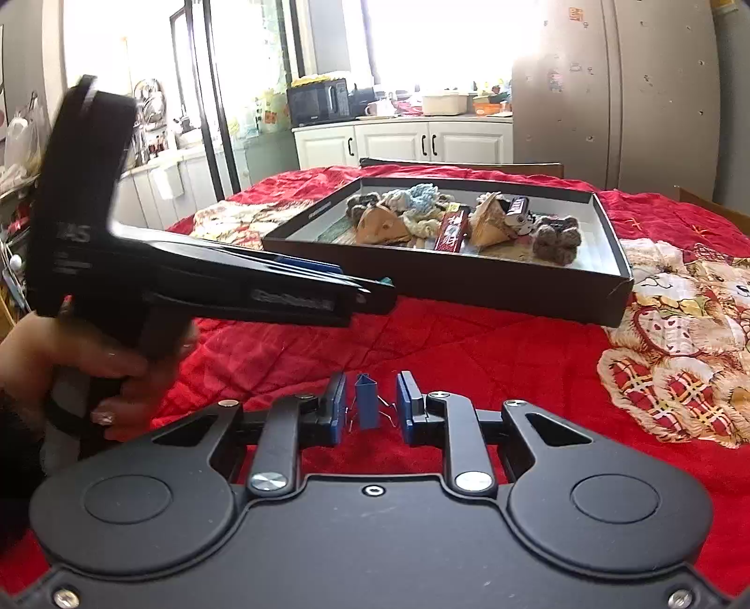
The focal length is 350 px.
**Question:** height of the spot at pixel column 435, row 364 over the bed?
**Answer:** 0.0 cm

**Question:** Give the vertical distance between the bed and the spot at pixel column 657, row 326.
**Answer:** 0.0 cm

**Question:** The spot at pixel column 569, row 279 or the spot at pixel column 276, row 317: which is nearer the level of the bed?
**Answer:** the spot at pixel column 569, row 279

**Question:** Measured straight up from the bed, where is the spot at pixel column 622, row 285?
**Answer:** 3.5 cm

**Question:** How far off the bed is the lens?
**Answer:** 15.7 cm

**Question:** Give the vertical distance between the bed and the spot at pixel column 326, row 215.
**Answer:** 1.6 cm

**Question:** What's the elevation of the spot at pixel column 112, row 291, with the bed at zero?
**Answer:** 11.4 cm

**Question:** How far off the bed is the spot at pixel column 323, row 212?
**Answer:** 2.1 cm

